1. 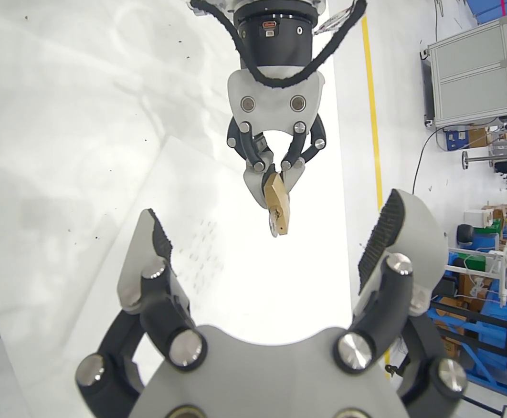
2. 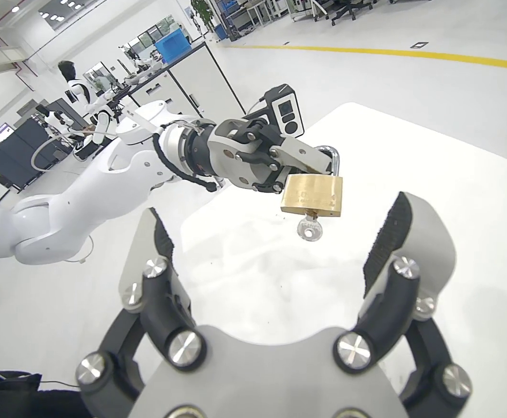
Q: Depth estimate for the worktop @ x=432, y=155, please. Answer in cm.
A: 38.8 centimeters
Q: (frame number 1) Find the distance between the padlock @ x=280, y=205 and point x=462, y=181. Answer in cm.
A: 469.4 centimeters
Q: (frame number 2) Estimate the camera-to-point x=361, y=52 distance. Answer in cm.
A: 250.4 centimeters
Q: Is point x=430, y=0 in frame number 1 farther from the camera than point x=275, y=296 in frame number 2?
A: yes
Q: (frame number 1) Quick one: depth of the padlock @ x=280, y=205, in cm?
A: 17.7 centimeters
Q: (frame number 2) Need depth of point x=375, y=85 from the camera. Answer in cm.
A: 192.9 centimeters
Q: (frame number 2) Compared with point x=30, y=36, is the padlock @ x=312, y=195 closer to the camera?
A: yes
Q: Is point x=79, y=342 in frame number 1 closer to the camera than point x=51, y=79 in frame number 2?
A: yes
